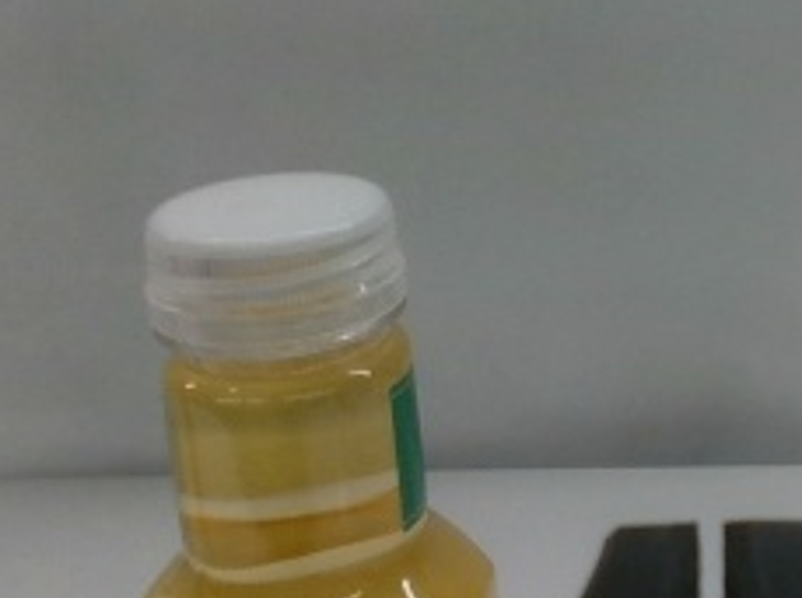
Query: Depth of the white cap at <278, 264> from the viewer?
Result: 234 mm or so.
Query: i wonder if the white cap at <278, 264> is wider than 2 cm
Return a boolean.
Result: true
